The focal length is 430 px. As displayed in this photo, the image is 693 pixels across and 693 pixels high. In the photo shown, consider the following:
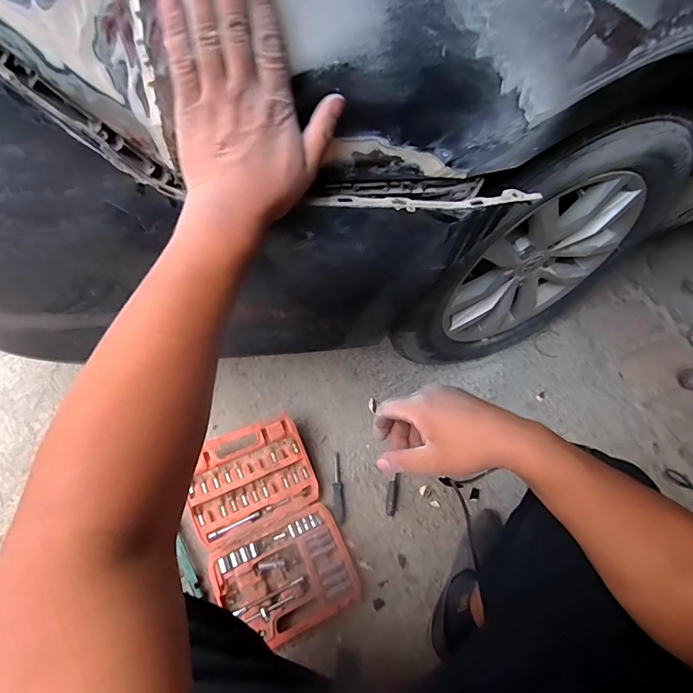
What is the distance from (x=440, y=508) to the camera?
919 mm

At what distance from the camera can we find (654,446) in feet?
3.310

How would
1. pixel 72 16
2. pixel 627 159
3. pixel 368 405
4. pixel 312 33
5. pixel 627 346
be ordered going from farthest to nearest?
pixel 627 346 → pixel 368 405 → pixel 627 159 → pixel 312 33 → pixel 72 16

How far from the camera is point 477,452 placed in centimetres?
40.4

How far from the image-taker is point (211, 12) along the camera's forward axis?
0.297 m

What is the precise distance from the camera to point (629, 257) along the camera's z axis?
1.213 metres

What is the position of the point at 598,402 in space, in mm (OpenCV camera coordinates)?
(630, 140, 1062)

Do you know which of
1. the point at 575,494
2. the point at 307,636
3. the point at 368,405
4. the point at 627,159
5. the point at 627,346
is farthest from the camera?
the point at 627,346

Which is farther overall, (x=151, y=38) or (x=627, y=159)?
(x=627, y=159)

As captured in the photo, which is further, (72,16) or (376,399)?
(376,399)

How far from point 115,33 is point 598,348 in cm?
120.7

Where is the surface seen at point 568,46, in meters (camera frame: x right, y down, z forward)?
(0.211, -0.285, 0.404)

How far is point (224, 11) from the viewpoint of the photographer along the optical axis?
29.7 cm

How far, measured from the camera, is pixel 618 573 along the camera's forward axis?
37.4 cm

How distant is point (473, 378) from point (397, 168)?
72.3 cm

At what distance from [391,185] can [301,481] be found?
633 millimetres

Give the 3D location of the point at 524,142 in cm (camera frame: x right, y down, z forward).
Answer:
(19.6, -22.4, 46.8)

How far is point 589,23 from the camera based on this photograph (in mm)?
396

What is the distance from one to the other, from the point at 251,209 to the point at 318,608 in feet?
2.397

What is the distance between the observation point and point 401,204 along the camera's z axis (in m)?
0.431

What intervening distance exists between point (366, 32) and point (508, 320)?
787 mm

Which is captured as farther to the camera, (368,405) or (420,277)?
(368,405)

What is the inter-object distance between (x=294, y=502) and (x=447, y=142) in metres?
0.713
